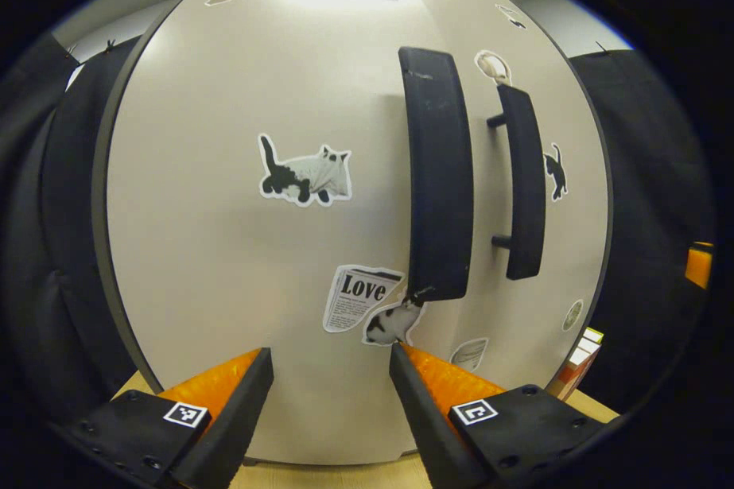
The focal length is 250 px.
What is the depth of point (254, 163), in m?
0.142
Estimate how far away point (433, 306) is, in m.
0.159
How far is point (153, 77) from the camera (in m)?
0.126
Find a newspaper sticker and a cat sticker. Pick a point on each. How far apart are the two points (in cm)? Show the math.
Newspaper sticker: at (355, 296), depth ≈ 15.5 cm
Cat sticker: at (305, 173), depth ≈ 14.4 cm
Gap across the image ≈ 9.0 cm
Depth gap = 15.5 − 14.4 = 1.1 cm
Straight-line distance = √(gap across the image² + depth gap²) = √(9.0² + 1.1²) = 9.1 cm
